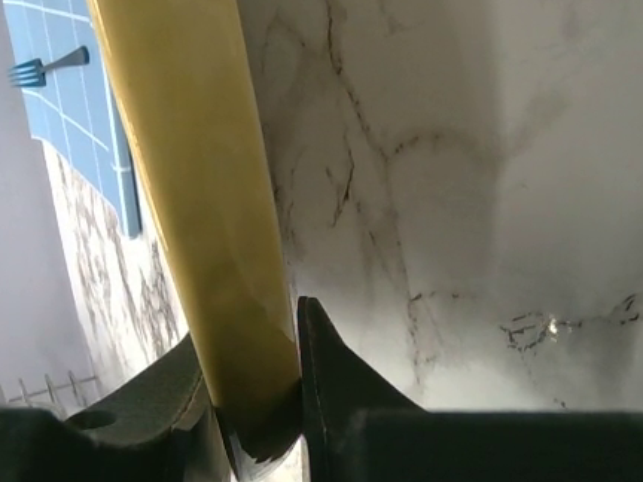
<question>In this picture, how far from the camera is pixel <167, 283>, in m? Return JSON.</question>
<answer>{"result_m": 0.36}</answer>
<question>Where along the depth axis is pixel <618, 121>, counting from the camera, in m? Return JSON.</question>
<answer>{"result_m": 0.11}</answer>
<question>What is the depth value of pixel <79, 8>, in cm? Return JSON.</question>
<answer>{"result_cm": 35}</answer>
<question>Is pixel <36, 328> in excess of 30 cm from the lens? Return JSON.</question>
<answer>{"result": true}</answer>
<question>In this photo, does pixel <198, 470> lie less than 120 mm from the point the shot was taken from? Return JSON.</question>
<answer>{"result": true}</answer>
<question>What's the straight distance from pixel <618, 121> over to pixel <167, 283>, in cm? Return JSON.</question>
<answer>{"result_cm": 29}</answer>
